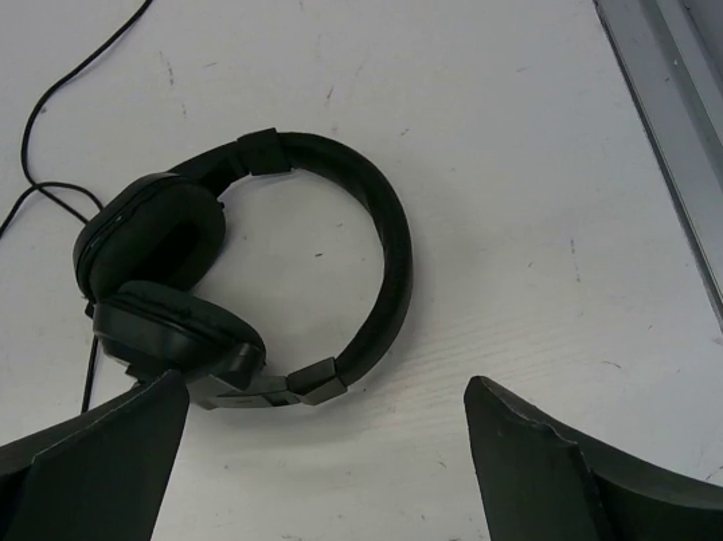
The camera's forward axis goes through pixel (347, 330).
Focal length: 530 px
Q: Estimate the dark earcup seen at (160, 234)'s position minus the fingertip point, component-wise along the camera axes x forward, y left, z up, in centimetres.
A: (13.0, 9.3, 6.8)
Q: Relative to the gripper's fingertips, what are the x, y and z of the padded headband? Camera axes x forward, y left, z up; units centimetres.
A: (16.0, 4.4, 12.1)
